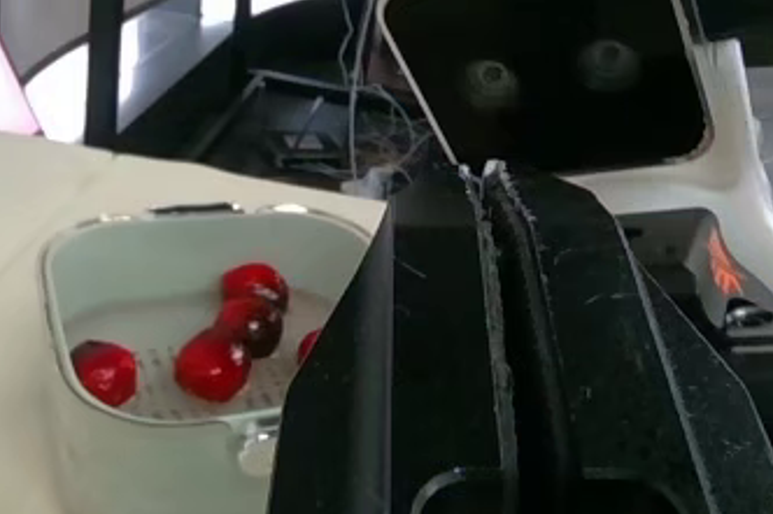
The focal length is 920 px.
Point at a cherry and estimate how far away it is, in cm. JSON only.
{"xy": [213, 363], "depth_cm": 37.0}
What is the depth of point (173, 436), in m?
0.29
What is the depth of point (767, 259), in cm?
14.6
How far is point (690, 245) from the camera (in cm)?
12.6
